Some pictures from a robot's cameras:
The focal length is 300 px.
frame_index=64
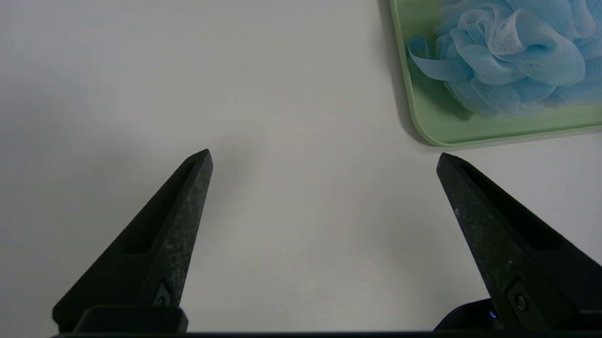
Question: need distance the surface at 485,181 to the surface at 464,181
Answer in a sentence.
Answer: They're about 6 mm apart.

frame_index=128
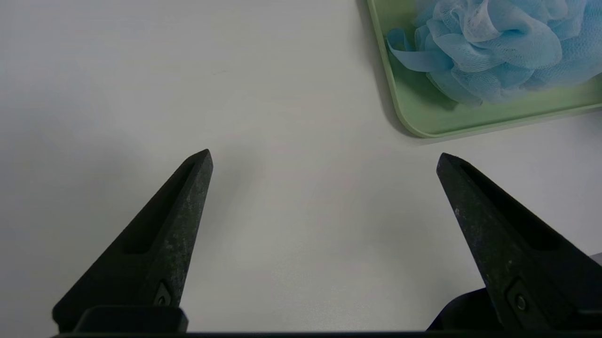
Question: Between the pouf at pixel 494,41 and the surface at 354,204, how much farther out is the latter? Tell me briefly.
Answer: About 56 mm.

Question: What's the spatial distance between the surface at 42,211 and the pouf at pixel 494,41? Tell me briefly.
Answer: Around 351 mm, point to point.

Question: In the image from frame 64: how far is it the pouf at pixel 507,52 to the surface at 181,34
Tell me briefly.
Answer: approx 252 mm

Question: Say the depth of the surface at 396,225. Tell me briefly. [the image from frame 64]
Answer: Depth: 268 mm.

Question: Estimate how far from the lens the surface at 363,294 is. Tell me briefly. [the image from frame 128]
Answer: Roughly 255 mm from the viewpoint.

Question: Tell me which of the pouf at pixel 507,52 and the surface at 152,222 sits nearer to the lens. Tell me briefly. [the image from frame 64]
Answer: The surface at 152,222, it seems.

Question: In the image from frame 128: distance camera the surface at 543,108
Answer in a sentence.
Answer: It's about 308 mm away.

